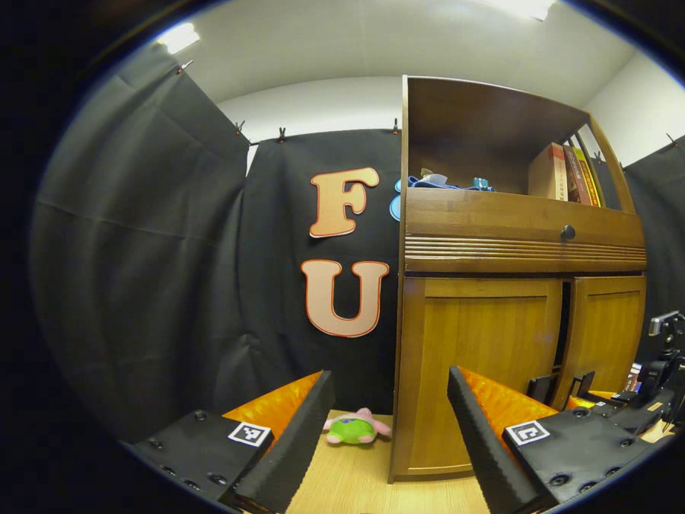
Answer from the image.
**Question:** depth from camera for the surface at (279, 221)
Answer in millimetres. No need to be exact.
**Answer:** 994 mm.

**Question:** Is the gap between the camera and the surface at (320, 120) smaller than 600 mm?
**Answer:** No.

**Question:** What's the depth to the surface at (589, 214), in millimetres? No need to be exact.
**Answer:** 270 mm.

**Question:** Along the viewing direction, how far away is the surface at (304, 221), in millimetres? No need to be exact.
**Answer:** 948 mm.

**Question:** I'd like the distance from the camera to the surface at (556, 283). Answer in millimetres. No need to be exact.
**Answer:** 281 mm.

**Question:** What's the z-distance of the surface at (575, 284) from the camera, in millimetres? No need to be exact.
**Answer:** 266 mm.

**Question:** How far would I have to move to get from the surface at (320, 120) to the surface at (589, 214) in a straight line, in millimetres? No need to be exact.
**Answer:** 1448 mm.

